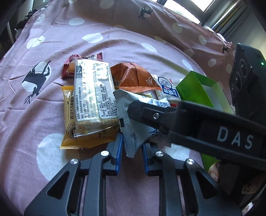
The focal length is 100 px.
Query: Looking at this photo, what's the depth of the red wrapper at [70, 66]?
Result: ~0.144 m.
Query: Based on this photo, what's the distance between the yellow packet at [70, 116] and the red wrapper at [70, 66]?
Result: ~0.100 m.
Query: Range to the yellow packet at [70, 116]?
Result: ~0.104 m.
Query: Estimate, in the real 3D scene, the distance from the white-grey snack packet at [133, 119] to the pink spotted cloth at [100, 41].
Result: ~0.245 m.
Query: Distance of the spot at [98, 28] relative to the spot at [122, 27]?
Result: ~0.131 m.
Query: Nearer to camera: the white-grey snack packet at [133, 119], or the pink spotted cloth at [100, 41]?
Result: The white-grey snack packet.
